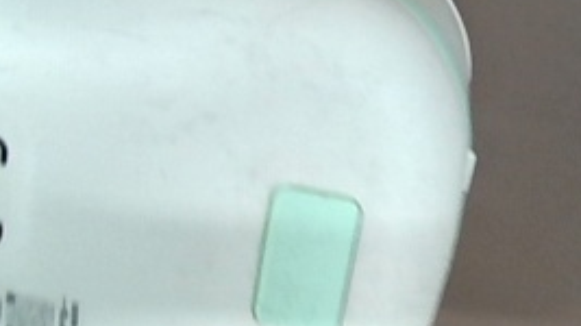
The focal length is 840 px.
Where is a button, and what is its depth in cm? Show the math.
Pixel: (310, 240)
Edges: (262, 252), (351, 270)
Size in the image = √((351 - 262)² + (270 - 252)²) = 91 px
Actual size ≈ 2.6 cm
Distance = focal length · actual size / size in the image = 840 · 2.6 / 91 = 24.0 cm
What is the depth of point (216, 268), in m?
0.24
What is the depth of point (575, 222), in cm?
41.8
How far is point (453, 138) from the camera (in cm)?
24.0
